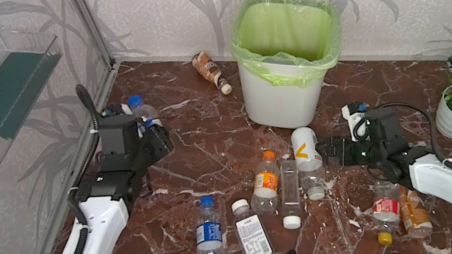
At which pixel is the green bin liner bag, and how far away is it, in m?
(290, 40), 1.063 m
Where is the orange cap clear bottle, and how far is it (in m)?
(265, 201), 0.858 m
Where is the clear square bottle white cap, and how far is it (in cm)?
(290, 198), 86.2 cm
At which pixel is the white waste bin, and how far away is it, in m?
(267, 102), 0.975 m
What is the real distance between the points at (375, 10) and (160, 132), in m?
0.765
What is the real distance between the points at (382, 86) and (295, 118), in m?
0.334
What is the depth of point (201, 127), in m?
1.065
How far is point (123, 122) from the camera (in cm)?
62.1
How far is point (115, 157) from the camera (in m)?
0.613
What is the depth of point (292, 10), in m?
0.972
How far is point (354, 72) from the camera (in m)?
1.217
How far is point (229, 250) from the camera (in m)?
0.842
